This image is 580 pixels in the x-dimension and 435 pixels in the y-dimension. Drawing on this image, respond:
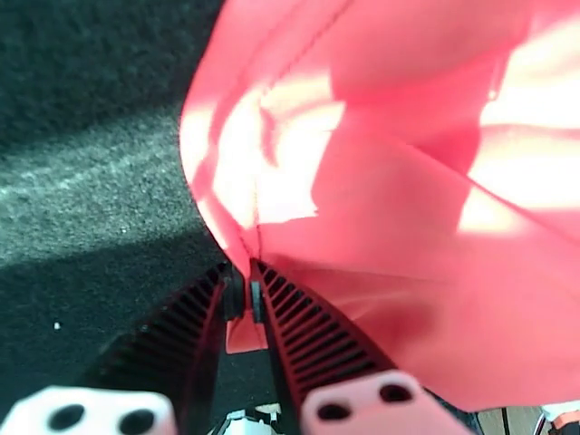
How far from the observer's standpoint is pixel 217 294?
0.376ft

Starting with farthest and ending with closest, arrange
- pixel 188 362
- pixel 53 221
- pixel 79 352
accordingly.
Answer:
pixel 79 352 > pixel 53 221 > pixel 188 362

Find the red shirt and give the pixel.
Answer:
(408, 227)

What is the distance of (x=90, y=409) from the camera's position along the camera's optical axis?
72 millimetres

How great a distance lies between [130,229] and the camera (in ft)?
0.430

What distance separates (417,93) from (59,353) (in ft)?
0.597

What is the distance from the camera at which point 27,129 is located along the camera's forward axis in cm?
10.3

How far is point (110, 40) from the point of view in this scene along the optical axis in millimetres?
89

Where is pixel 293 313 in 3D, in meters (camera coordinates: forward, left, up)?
(0.107, -0.004, -0.027)

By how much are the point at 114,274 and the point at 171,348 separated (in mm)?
65

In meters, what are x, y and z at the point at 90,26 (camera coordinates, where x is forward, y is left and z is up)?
(0.087, 0.040, 0.039)

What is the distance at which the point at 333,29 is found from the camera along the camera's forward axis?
0.089 meters

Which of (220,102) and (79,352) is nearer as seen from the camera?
(220,102)

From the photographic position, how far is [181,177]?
117mm

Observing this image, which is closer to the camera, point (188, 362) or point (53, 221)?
point (188, 362)

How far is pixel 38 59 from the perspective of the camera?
0.091 metres

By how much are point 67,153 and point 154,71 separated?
0.115ft

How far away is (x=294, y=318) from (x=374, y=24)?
7.1cm
